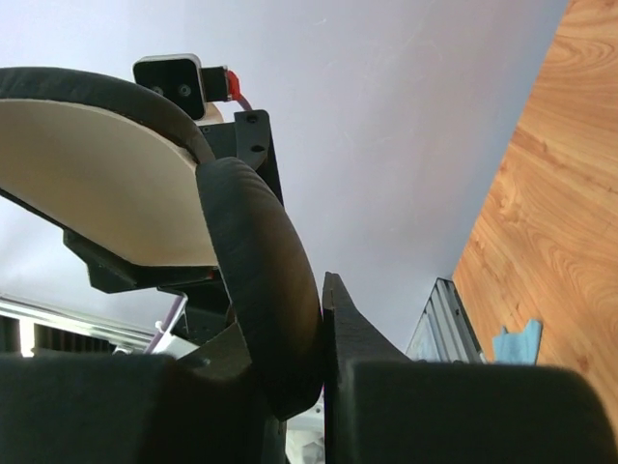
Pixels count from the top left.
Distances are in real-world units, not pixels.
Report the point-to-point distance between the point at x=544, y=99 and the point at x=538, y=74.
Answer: They're about 5.7 centimetres apart.
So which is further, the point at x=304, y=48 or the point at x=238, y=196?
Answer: My answer is the point at x=304, y=48.
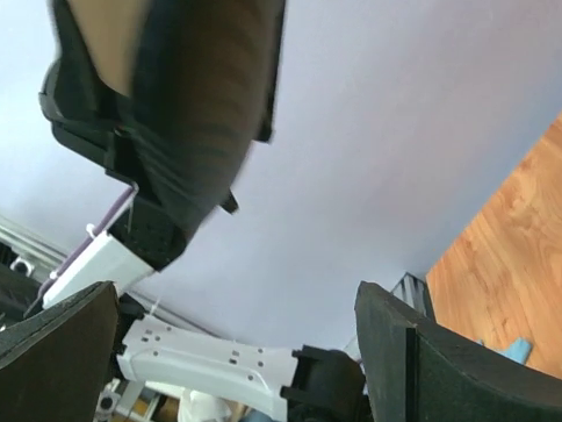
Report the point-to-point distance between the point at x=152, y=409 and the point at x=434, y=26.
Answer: They're about 397.1 centimetres apart.
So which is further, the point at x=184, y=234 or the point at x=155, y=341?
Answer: My answer is the point at x=155, y=341.
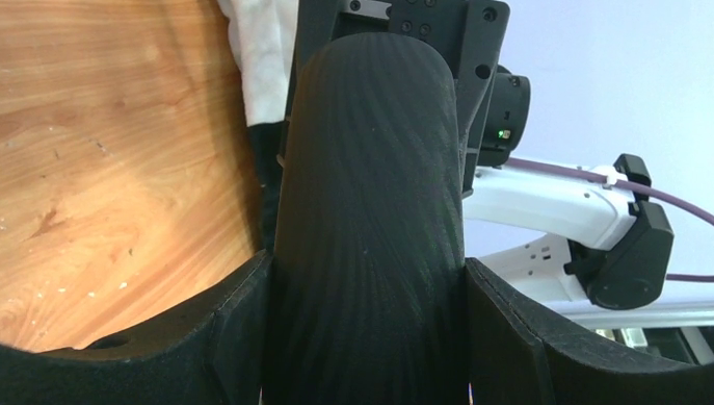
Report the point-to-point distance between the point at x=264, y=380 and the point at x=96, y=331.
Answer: They're about 24.5 centimetres apart.
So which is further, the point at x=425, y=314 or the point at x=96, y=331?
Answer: My answer is the point at x=96, y=331.
